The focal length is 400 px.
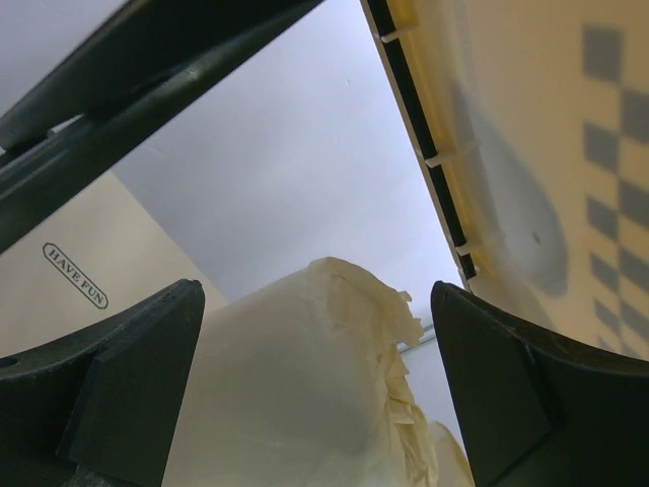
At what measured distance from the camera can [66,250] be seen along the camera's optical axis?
196 mm

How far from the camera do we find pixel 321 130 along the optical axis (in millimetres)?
398

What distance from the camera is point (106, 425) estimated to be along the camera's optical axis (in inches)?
3.11

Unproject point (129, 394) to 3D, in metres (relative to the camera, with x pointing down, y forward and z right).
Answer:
(0.033, 0.089, -0.044)

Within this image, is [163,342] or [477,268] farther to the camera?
[477,268]

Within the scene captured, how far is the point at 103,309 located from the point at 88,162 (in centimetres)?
11.6

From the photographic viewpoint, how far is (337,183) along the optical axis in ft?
1.47

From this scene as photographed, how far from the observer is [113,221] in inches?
9.61

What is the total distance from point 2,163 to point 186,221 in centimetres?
33.0

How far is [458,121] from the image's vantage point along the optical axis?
23.4 cm

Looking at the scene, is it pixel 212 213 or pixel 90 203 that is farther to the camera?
pixel 212 213

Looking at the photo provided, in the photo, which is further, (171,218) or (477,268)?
(171,218)

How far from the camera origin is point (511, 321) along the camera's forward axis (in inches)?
4.18

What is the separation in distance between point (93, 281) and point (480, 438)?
19.1 cm

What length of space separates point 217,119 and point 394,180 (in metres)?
0.21

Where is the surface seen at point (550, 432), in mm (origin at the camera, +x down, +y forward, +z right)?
(37, 79, 45)

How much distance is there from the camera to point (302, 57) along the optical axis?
13.49 inches
